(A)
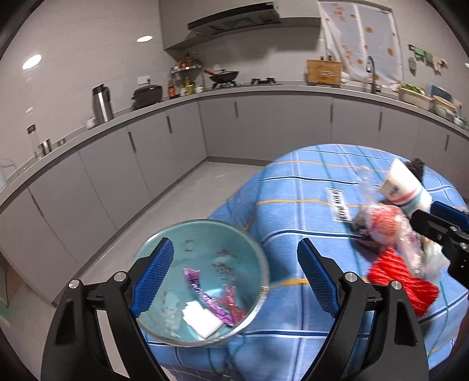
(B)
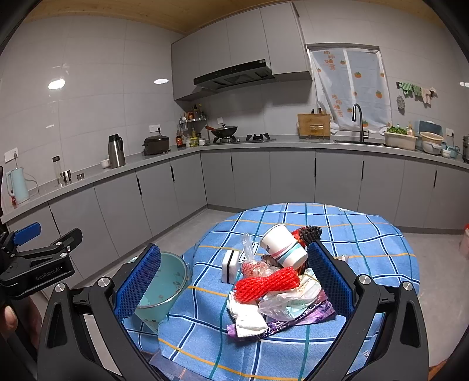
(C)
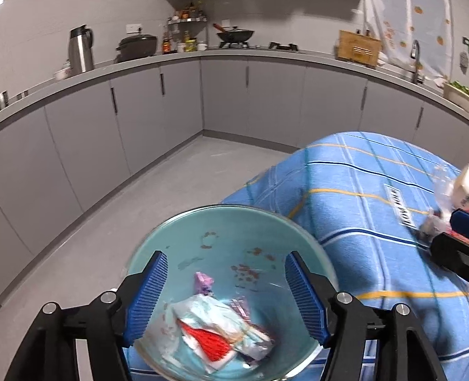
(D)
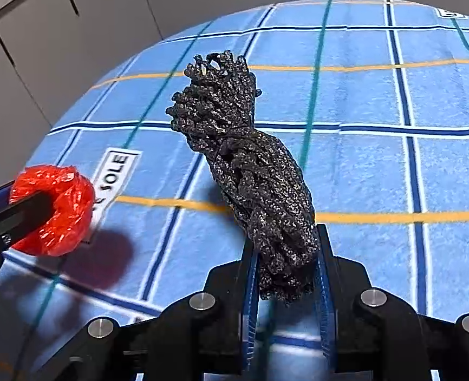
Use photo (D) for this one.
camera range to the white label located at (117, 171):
11 inches
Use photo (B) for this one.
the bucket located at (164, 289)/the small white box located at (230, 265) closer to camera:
the small white box
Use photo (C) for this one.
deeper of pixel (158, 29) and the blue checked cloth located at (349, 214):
pixel (158, 29)
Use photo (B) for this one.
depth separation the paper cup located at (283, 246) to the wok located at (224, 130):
65 inches
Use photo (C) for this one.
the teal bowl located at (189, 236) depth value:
11 inches
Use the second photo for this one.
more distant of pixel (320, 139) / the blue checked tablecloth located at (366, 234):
pixel (320, 139)
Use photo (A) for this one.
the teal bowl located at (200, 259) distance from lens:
14 inches
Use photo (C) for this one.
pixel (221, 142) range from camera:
72 inches
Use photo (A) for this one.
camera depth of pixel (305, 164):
17 inches
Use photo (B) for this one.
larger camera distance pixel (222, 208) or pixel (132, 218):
pixel (222, 208)
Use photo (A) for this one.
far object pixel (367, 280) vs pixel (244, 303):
pixel (244, 303)
